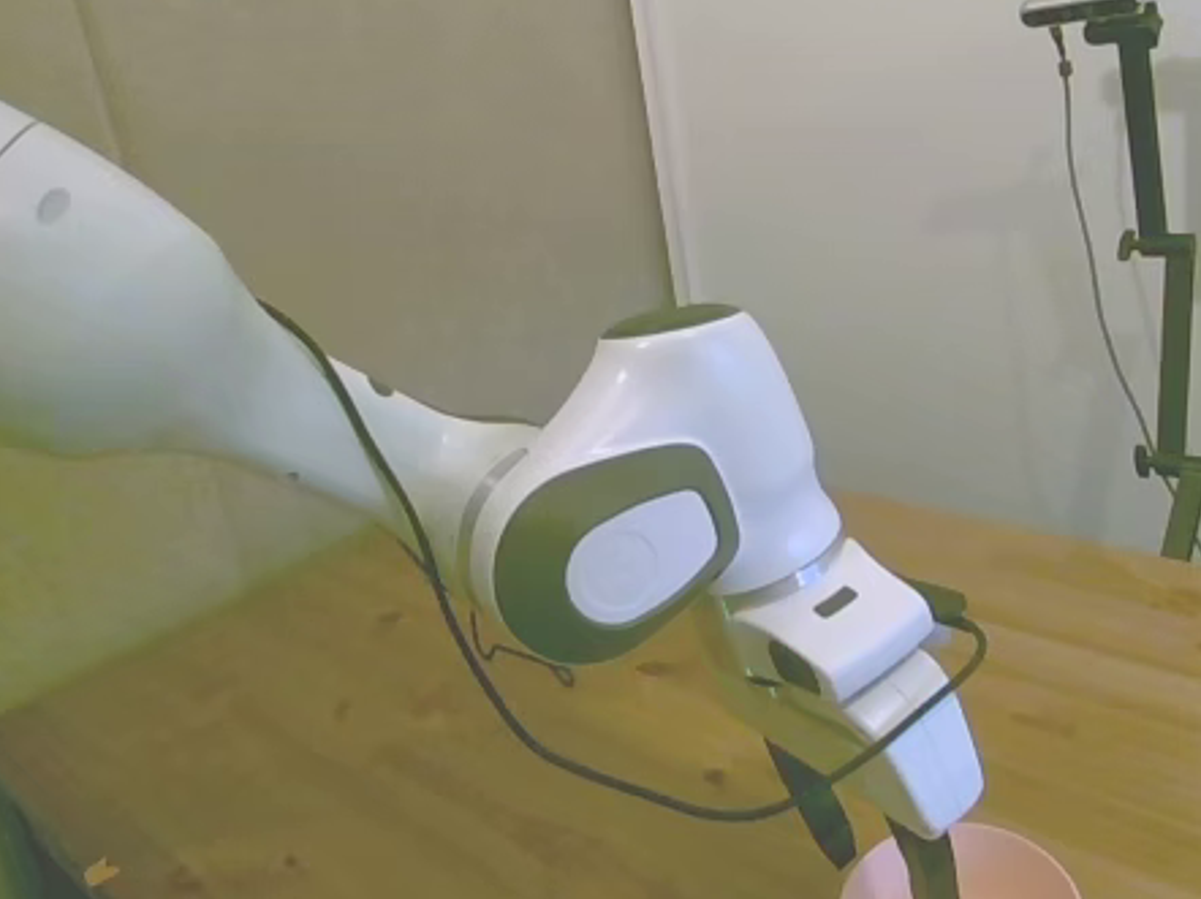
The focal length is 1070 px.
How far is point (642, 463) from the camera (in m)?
0.454
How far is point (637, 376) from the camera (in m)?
0.475
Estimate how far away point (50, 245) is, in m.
0.339
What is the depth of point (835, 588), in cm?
50.2
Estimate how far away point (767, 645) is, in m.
0.492
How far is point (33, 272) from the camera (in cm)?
33.6
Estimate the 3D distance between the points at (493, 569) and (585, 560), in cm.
3.8
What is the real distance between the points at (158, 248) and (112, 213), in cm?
1.8
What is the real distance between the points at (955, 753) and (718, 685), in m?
0.183
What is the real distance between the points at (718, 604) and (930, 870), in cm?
17.2
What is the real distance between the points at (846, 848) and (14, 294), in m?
0.511
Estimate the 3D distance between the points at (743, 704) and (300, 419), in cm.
28.9
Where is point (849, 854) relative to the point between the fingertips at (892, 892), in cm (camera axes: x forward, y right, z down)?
3.4, -2.0, -0.4
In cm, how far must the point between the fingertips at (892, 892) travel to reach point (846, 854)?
4.0
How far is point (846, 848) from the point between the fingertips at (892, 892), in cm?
4.0
